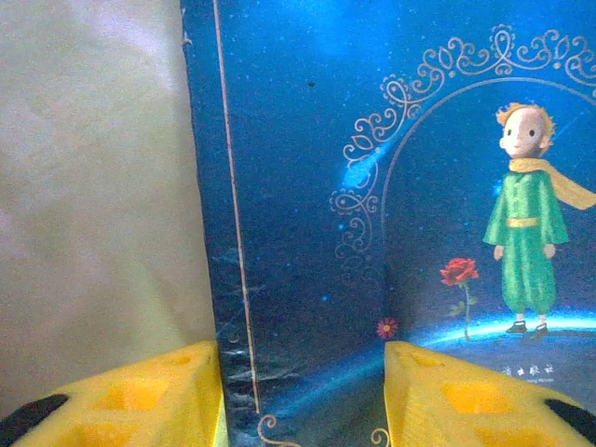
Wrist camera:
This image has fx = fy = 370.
Q: In this image, how far are the gripper's fingertips from the blue book at (306, 187)?
a. 3.9 centimeters b. 6.1 centimeters
A: a. 3.9 centimeters
